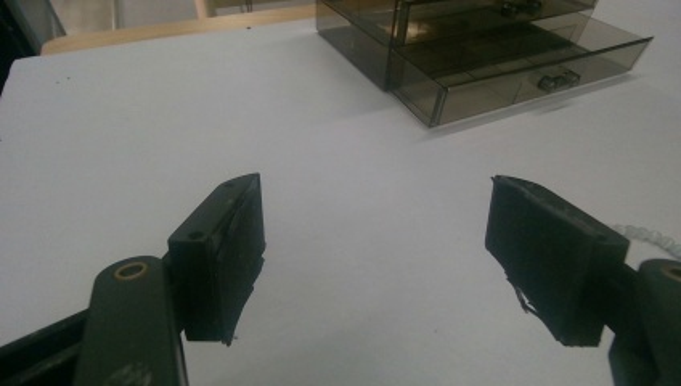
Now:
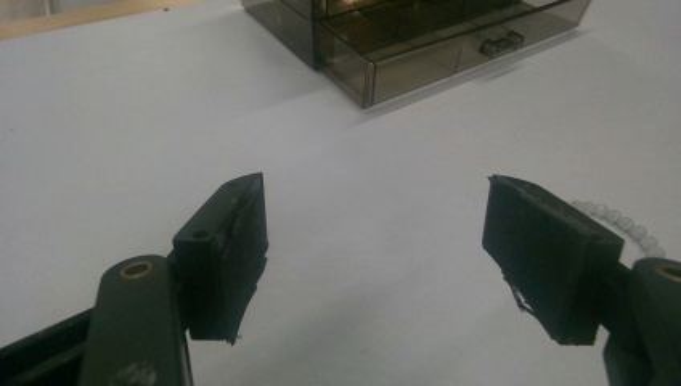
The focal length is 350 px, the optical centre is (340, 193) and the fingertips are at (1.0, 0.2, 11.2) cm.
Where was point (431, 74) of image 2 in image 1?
[491, 103]
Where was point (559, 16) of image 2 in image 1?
[613, 61]
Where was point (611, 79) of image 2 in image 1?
[662, 121]
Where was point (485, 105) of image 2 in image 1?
[541, 134]
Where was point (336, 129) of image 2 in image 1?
[403, 144]
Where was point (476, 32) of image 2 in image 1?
[536, 69]
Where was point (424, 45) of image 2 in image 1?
[489, 77]
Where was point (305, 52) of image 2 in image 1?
[377, 74]
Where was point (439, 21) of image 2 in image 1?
[496, 57]
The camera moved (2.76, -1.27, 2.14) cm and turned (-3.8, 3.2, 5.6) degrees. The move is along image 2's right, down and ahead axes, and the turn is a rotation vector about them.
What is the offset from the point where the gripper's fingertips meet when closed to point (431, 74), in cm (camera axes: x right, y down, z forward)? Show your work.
Same point in image 1: (491, 103)
Lens distortion: small
With the camera's turn undone = (491, 103) rotated by (3.8, -3.2, -5.6) degrees = (461, 67)
Parallax in x = 461 - 431 = 30 px
Pixels from centre = 461 - 340 = 121 px
Depth = (focal length · move right - pixels from centre · move ahead) / parallax = (350 · 2.76 - 121 · 2.14) / 30 = (966 - 258.94) / 30 = 707.06 / 30 = 23.6 cm
Right of the camera = (x - centre x) · depth / focal length = (431 - 340) · 23.6 / 350 = 6.1 cm
Down from the camera = (y - centre y) · depth / focal length = (74 - 193) · 23.6 / 350 = -8.0 cm
Offset = (right, down, depth) - fingertips = (6.1, -8.0, 23.6) - (1.0, 0.2, 11.2) = (5.1, -8.2, 12.4) cm
Between the fingers? no
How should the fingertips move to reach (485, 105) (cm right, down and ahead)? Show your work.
Same point in image 1: (541, 134)
Lens distortion: small
With the camera's turn undone = (541, 134) rotated by (3.8, -3.2, -5.6) degrees = (511, 94)
Parallax in x = 511 - 485 = 26 px
Pixels from centre = 511 - 340 = 171 px
Depth = (focal length · move right - pixels from centre · move ahead) / parallax = (350 · 2.76 - 171 · 2.14) / 26 = (966 - 365.94) / 26 = 600.06 / 26 = 23.1 cm
Right of the camera = (x - centre x) · depth / focal length = (485 - 340) · 23.1 / 350 = 9.6 cm
Down from the camera = (y - centre y) · depth / focal length = (105 - 193) · 23.1 / 350 = -5.8 cm
Offset = (right, down, depth) - fingertips = (9.6, -5.8, 23.1) - (1.0, 0.2, 11.2) = (8.6, -6.0, 11.9) cm
Between the fingers? no
